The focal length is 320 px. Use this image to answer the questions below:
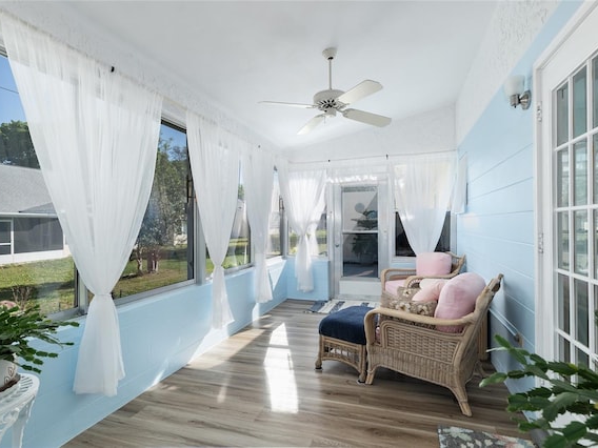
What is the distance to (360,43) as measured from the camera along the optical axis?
2695mm

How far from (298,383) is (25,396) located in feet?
5.94

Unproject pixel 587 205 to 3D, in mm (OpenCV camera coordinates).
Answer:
(1302, -83, 1429)

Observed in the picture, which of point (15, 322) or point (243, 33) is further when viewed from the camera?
point (243, 33)

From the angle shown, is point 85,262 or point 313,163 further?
point 313,163

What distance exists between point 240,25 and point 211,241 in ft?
6.18

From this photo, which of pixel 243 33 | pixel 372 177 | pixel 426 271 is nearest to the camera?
pixel 243 33

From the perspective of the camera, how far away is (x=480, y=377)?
2618mm

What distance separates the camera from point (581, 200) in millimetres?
1502

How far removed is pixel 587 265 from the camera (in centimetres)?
144

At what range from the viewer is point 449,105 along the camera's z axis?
4.64 m

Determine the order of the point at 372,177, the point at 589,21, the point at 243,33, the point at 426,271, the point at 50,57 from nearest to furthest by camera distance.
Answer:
the point at 589,21 → the point at 50,57 → the point at 243,33 → the point at 426,271 → the point at 372,177

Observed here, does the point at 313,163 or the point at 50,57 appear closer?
the point at 50,57

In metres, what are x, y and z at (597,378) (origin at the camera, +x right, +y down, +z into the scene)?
(0.59, 0.30, 0.62)

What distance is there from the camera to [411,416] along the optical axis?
2118 mm

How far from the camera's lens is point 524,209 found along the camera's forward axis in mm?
2063

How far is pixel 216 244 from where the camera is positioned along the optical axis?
3.26 meters

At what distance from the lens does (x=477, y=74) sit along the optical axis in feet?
10.6

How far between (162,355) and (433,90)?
414 cm

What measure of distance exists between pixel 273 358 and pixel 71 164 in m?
2.28

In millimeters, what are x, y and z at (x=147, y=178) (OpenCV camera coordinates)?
(-1122, -340, 2428)

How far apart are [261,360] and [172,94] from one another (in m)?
2.54

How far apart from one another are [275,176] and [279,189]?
23cm
